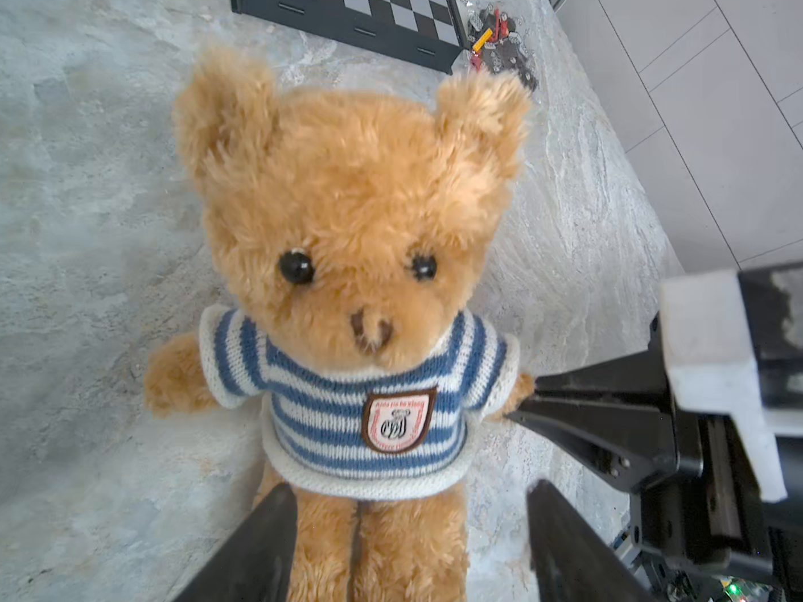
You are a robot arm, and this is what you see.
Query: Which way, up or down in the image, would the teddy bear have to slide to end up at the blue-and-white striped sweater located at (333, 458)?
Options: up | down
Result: down
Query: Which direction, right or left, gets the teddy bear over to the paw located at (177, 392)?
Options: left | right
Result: left
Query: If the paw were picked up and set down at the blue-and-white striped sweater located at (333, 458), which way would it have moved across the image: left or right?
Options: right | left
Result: right
